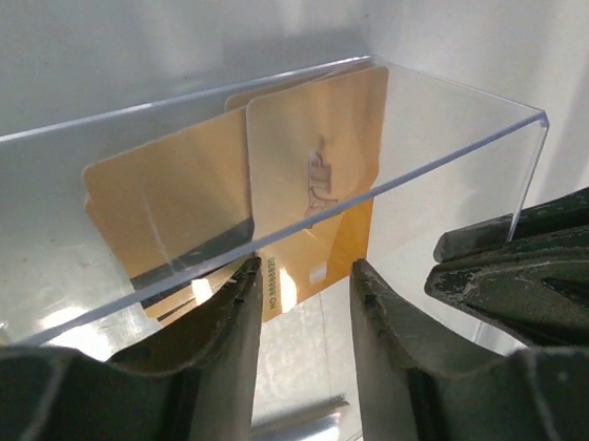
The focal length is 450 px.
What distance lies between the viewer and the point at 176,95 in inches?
4.57

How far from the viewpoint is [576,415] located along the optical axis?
0.031 meters

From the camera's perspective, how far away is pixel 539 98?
0.231 m

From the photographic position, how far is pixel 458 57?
175mm

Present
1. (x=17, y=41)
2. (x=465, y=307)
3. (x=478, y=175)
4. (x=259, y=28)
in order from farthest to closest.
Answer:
(x=478, y=175), (x=465, y=307), (x=259, y=28), (x=17, y=41)

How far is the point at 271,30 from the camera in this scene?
0.123 metres

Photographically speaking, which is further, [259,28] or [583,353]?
[259,28]

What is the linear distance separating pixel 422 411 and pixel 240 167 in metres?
0.098

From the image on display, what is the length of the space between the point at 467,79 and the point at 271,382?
16.2 centimetres

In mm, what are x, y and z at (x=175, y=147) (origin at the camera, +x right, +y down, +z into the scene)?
(-32, -20, 122)

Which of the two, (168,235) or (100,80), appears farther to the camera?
(168,235)

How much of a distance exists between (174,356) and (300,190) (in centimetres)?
8.7

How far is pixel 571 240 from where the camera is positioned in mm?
121

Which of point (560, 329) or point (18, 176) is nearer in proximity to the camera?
point (18, 176)

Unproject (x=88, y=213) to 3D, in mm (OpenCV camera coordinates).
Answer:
(-53, -2, 118)

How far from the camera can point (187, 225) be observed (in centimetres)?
13.5

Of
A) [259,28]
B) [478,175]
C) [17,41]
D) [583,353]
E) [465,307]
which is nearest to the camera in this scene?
[583,353]

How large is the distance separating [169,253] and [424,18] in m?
0.116

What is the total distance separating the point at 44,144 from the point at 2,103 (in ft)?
0.039

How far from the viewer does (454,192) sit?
0.752ft

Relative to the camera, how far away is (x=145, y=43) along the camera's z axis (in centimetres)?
10.5

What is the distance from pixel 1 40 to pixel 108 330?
0.284ft

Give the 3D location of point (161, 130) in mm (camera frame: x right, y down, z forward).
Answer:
(-35, -23, 119)
